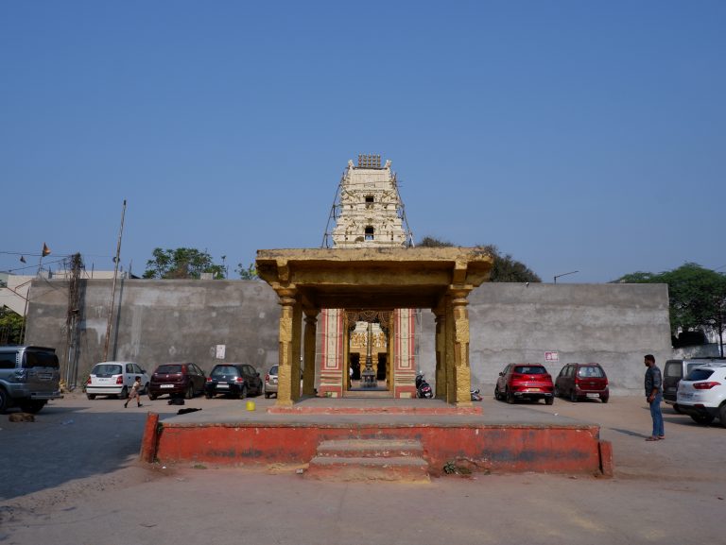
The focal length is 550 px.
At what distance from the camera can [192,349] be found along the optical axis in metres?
26.2

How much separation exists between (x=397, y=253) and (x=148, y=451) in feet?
16.9

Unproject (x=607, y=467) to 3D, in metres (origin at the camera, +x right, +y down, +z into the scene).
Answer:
(3.53, 2.81, 7.88)

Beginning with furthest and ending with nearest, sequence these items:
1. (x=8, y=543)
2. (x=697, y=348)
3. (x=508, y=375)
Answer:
1. (x=697, y=348)
2. (x=508, y=375)
3. (x=8, y=543)

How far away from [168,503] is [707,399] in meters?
13.5

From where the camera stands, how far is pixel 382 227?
84.2 ft

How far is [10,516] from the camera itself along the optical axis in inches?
212

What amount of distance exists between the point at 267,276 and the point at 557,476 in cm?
593

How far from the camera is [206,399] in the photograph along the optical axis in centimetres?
2239

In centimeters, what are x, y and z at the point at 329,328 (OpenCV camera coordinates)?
(-141, 234, 2284)

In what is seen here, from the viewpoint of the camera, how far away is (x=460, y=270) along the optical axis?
32.2 feet

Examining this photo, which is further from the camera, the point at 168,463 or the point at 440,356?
the point at 440,356

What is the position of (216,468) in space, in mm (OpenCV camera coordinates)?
(-2169, 2920, 8094)

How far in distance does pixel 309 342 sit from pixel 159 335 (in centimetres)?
1568

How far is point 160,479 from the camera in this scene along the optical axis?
24.2ft

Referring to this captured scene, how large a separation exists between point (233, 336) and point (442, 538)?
73.9 ft

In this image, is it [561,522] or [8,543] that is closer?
[8,543]

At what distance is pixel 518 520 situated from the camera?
5492 mm

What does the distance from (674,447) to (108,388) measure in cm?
1971

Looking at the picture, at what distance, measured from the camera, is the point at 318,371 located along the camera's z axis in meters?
25.0

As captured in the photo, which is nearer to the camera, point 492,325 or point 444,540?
point 444,540

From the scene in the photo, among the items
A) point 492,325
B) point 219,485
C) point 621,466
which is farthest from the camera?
point 492,325

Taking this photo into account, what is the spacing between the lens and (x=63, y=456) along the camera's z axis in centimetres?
874
